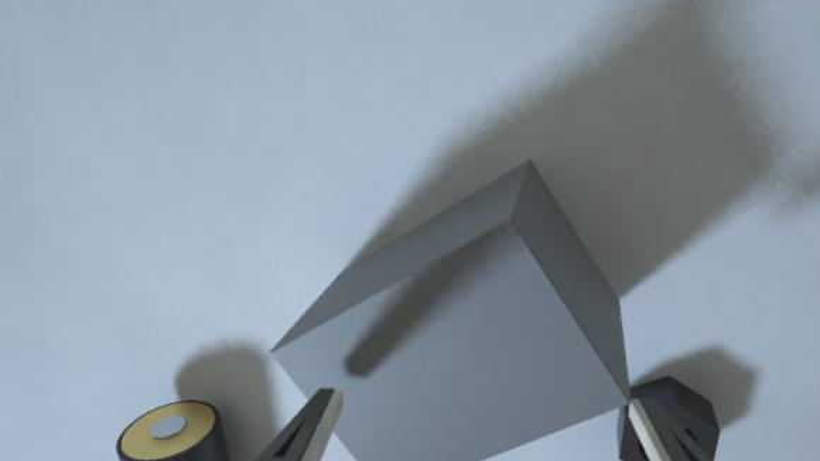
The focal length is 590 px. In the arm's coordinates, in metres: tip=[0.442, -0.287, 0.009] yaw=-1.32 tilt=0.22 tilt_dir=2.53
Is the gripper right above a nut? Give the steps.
Nut: pixel (680, 409)
Going straight down, the gripper lands at: (509, 305)
Error right in the image ≈ 0.051 m
Error up in the image ≈ -0.019 m
Image right, in the arm's axes = (cos(yaw), sin(yaw)) = (cos(-1.32), sin(-1.32)) = (0.248, -0.969)
Image up, in the arm's axes = (-sin(yaw), cos(yaw)) = (0.969, 0.248)
Move = error right × image right + error up × image up = 0.051 × (0.248, -0.969) + (-0.019) × (0.969, 0.248) = (-0.006, -0.054) m
Target = tip + move = (0.442, -0.287) + (-0.006, -0.054) = (0.436, -0.341) m
Length of the move = √((-0.006)² + (-0.054)²) = 0.054 m
Lined up (within 0.02 m)? 0.054 ≥ 0.02, so no
